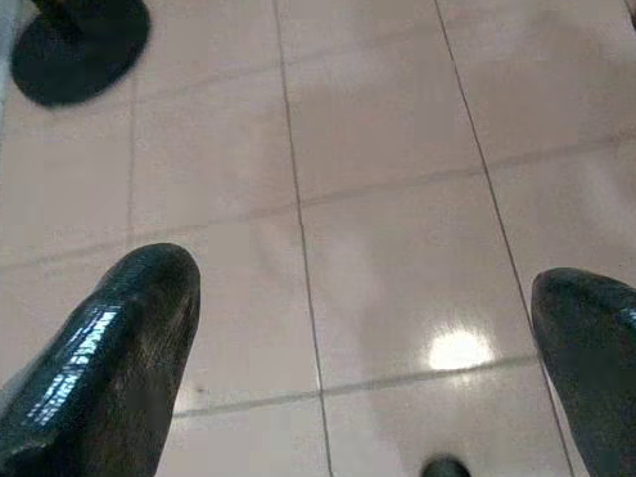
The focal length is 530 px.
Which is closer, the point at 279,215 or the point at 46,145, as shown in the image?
the point at 279,215

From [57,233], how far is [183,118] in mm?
298

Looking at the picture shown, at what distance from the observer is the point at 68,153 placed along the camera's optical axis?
0.99 m

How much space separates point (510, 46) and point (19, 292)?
91.8 cm

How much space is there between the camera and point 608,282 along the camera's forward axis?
0.278 feet

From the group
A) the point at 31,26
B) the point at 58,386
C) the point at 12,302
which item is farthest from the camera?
the point at 31,26

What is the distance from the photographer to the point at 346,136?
2.805 feet

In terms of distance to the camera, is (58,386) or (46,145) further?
(46,145)

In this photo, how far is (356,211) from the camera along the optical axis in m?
0.81

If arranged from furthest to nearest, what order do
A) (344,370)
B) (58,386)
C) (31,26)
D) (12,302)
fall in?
(31,26) → (12,302) → (344,370) → (58,386)

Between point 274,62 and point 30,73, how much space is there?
503mm

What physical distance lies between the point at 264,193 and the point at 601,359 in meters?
0.79

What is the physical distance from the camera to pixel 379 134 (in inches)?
33.14

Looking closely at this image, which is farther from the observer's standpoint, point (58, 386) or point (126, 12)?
point (126, 12)

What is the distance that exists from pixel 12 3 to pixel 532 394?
1.18 meters

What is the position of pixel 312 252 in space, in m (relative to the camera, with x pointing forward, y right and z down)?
(0.800, -0.007, 0.021)

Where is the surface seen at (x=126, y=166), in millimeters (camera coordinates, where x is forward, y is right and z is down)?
(947, -340, -128)

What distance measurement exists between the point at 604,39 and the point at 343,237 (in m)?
0.52

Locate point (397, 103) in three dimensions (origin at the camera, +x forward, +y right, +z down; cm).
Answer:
(85.3, 13.0, -22.0)

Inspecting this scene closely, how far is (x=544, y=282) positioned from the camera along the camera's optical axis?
0.319 feet

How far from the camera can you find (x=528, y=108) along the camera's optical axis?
801 mm

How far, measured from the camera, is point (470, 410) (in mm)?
660

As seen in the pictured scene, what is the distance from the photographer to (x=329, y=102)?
0.89 meters
